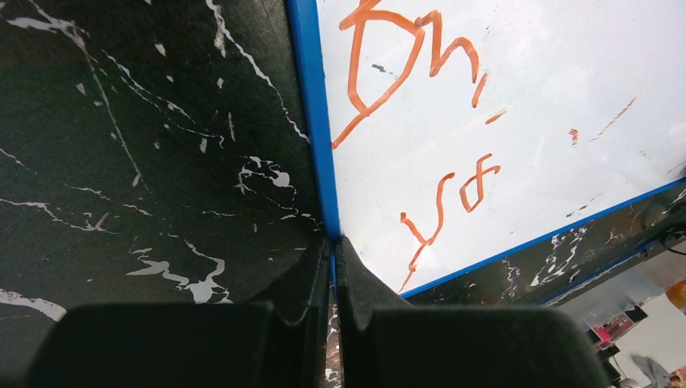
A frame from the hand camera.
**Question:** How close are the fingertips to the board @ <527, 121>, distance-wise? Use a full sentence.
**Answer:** From the end effector fingertips to the board @ <527, 121> it is 3.7 in.

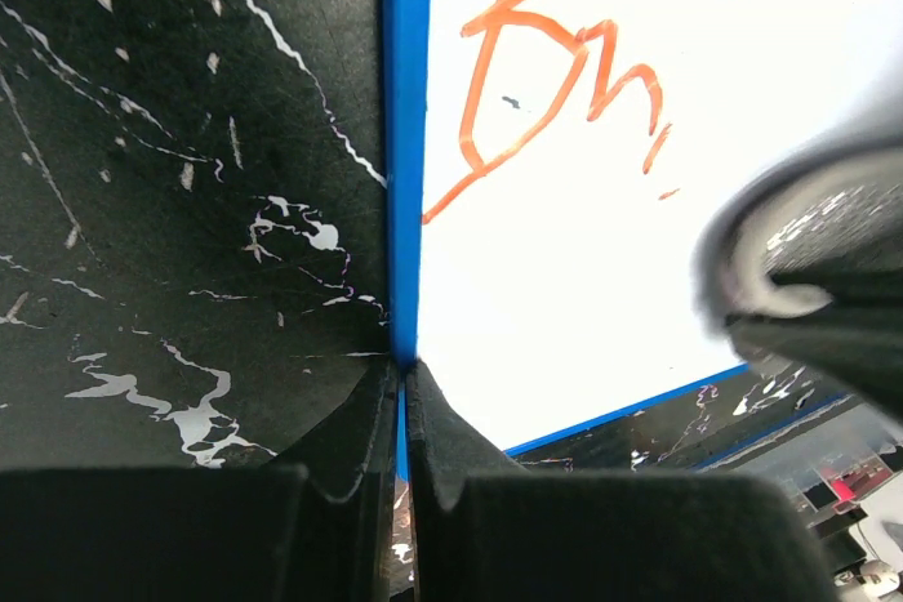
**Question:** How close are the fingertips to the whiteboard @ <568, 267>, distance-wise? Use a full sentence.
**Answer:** From the end effector fingertips to the whiteboard @ <568, 267> it is 2.0 in.

